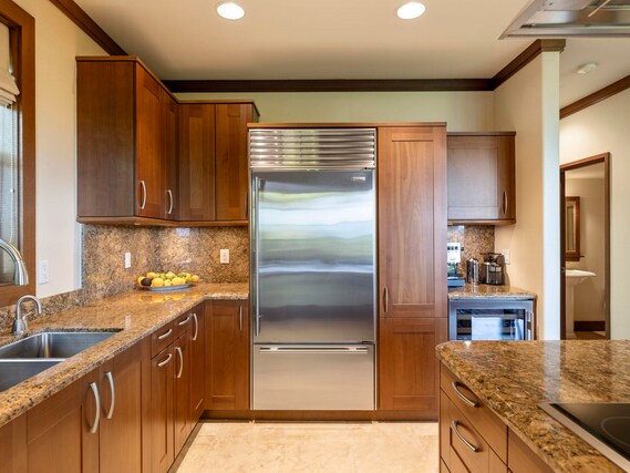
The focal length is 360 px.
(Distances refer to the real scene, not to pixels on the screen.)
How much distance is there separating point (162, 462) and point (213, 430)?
2.33ft

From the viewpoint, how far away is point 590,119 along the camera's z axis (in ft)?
11.7

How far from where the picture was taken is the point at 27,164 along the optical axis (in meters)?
1.70

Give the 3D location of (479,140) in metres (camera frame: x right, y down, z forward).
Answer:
(1.30, -0.76, 2.86)

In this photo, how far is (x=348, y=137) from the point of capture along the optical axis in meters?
2.57

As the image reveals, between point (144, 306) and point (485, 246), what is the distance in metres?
2.73

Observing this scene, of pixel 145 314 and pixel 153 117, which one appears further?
pixel 153 117

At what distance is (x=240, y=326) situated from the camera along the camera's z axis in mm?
2529

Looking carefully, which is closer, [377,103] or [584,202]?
[377,103]

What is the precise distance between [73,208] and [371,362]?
215 centimetres

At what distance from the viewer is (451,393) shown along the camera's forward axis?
50.7 inches

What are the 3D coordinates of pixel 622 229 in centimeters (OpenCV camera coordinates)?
(269, -6, 322)

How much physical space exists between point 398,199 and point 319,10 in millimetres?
1296

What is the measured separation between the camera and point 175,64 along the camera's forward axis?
110 inches

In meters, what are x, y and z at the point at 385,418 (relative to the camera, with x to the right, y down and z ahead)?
(0.51, 1.32, 2.62)

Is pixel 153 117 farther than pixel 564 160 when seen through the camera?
No

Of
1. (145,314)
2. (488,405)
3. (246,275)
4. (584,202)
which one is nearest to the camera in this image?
(488,405)

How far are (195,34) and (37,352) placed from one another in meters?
2.08

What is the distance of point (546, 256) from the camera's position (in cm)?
250

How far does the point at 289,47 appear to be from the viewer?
2563 millimetres

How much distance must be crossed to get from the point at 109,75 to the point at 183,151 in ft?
2.50

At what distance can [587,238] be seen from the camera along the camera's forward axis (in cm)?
468

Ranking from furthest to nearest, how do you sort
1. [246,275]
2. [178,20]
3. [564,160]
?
[564,160] > [246,275] > [178,20]
